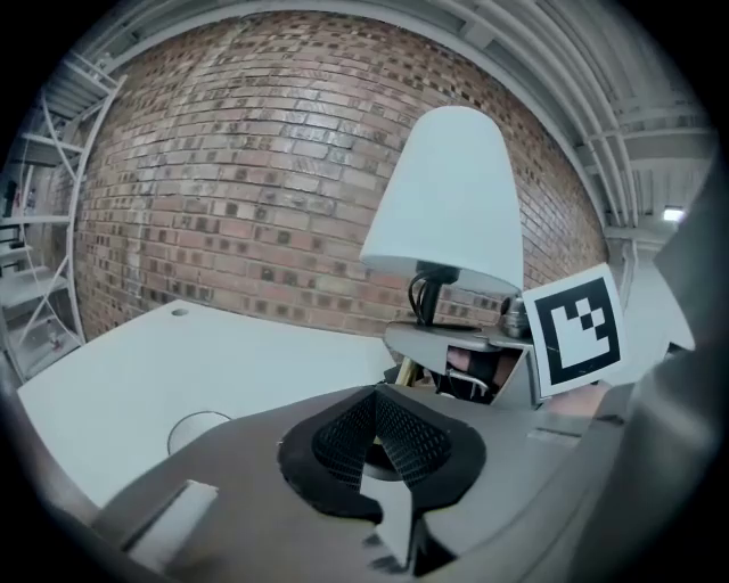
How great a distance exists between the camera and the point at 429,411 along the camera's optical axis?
58 mm

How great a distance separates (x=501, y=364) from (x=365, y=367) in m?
0.389

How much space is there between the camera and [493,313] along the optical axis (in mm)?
759

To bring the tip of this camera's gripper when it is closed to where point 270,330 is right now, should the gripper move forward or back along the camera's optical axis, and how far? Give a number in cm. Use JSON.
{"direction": "forward", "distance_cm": 38.1}

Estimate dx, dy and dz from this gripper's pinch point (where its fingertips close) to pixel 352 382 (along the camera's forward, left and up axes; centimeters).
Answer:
(27.2, 4.7, -15.8)

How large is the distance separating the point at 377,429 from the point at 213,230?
2.285 ft

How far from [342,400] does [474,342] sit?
102mm

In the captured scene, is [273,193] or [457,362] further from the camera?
[273,193]

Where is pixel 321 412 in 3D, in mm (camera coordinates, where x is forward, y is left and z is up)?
(61, 19, -49)

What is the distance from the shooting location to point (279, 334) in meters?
0.490

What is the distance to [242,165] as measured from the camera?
410mm

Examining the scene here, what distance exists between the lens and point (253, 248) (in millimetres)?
486

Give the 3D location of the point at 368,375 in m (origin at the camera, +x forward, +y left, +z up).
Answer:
(0.420, 0.001, -0.212)

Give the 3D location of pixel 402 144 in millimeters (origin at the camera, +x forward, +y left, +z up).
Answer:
(492, -121, 535)

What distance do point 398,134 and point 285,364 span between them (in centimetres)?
80.9

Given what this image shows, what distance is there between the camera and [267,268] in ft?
1.673

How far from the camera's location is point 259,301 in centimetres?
52.7

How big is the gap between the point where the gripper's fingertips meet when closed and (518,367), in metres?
0.101

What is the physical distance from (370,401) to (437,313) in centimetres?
66.6

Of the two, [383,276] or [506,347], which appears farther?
[383,276]

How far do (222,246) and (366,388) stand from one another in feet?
2.119

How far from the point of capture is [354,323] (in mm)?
617

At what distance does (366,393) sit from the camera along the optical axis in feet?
0.262

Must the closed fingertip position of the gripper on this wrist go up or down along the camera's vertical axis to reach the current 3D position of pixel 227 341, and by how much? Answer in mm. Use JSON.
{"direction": "down", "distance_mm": 72}

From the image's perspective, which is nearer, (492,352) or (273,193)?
(492,352)
